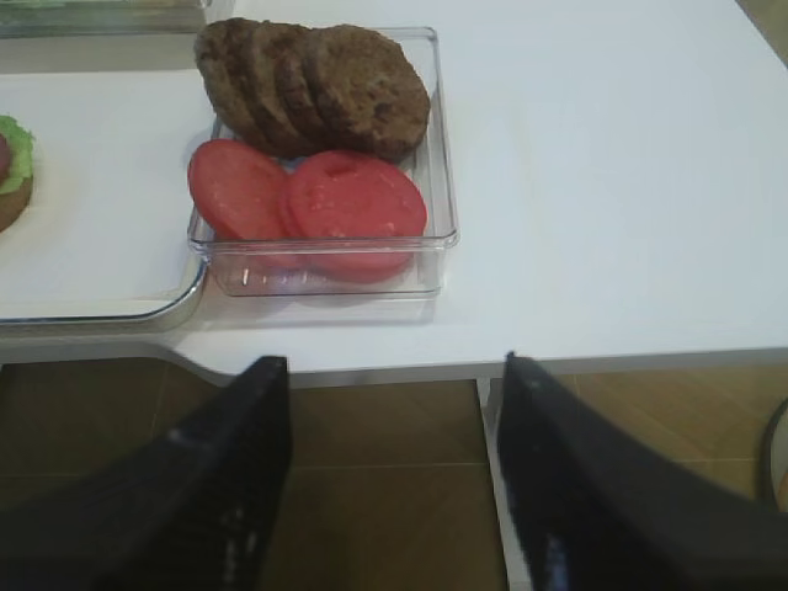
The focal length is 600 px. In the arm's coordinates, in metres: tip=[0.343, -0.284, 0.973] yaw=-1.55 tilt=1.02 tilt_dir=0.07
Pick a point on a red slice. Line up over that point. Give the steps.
Red slice: at (237, 184)
Going straight down, the gripper lands at: (426, 564)
Error right in the picture ≈ -0.089 m
Error up in the picture ≈ 0.171 m
Picture right, in the arm's axes = (cos(yaw), sin(yaw)) = (cos(-1.55), sin(-1.55)) = (0.021, -1.000)
Picture up, in the arm's axes = (-sin(yaw), cos(yaw)) = (1.000, 0.021)
Move = error right × picture right + error up × picture up = -0.089 × (0.021, -1.000) + 0.171 × (1.000, 0.021) = (0.169, 0.093) m
Target = tip + move = (0.343, -0.284) + (0.169, 0.093) = (0.512, -0.191) m
Distance to move = √(0.169² + 0.093²) = 0.193 m
Lined up already (within 0.02 m)? 0.193 ≥ 0.02, so no
